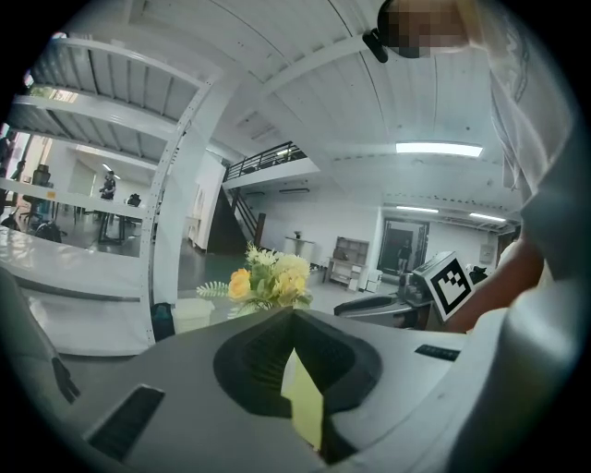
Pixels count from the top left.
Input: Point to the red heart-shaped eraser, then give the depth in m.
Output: No red heart-shaped eraser in this image.
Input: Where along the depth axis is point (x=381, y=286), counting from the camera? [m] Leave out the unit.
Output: 3.87
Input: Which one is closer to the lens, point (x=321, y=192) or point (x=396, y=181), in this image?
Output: point (x=396, y=181)
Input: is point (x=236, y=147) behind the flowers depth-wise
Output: Yep.
